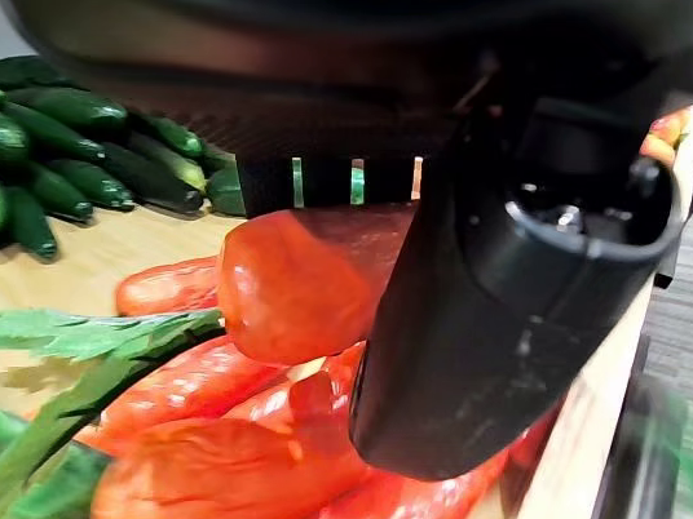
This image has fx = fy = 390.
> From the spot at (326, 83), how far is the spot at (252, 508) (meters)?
0.107m.
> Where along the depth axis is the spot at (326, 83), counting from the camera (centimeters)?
5.2cm.
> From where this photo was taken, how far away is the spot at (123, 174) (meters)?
0.371m.
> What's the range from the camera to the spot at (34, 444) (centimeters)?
12.1cm.
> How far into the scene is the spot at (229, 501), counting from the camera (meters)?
0.106m.
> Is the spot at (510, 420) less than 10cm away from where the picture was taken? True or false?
True.
